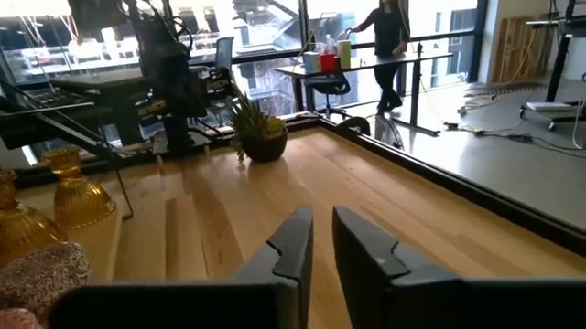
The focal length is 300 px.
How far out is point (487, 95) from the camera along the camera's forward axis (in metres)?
4.349

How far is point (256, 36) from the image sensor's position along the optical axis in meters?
3.575

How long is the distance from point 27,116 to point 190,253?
1.633 feet

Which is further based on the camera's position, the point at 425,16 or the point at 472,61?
the point at 472,61

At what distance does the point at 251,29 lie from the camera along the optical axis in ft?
11.579

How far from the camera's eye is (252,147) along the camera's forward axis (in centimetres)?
60.6

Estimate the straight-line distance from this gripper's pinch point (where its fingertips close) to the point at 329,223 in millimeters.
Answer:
303

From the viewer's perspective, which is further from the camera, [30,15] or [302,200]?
[30,15]

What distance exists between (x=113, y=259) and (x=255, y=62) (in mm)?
3597

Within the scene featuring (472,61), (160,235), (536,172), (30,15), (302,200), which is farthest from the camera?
(472,61)

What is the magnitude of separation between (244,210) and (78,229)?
8.26 inches

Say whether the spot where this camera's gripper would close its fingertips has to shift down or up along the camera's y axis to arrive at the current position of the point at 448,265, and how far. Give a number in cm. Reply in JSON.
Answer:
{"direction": "down", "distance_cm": 9.0}

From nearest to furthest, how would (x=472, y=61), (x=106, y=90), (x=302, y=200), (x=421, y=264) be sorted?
(x=421, y=264) → (x=302, y=200) → (x=106, y=90) → (x=472, y=61)

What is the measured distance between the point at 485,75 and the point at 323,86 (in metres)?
3.347

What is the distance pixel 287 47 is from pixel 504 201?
3700 mm

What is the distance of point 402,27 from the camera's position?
305.6 centimetres

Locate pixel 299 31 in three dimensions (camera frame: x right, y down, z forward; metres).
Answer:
(0.014, -1.679, 3.711)

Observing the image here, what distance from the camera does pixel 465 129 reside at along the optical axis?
3193mm

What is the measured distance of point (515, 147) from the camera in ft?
8.680

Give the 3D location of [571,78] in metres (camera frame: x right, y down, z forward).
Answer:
(3.537, -1.126, 3.797)

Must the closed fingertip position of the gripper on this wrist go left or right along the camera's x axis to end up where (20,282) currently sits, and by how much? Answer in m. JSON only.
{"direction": "left", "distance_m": 0.222}

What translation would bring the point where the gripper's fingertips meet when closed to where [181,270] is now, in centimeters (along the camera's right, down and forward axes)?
(-14.7, 10.5, 23.5)

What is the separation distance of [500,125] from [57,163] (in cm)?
379.1

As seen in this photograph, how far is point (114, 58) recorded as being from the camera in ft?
9.833

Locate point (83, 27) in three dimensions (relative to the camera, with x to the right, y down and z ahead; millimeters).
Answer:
(-916, -584, 1245)

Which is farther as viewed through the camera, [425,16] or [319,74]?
[425,16]

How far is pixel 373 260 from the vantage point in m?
0.066
